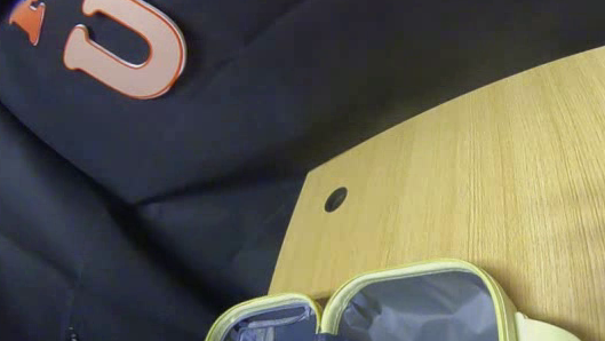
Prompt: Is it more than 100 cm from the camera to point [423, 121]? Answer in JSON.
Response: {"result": false}

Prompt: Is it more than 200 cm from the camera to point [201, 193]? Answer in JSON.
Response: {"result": false}

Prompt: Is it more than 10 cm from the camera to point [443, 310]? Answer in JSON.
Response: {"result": true}

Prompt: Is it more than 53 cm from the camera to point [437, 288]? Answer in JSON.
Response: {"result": false}

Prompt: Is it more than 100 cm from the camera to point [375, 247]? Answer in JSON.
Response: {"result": false}

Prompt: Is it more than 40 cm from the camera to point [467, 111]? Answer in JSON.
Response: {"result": true}

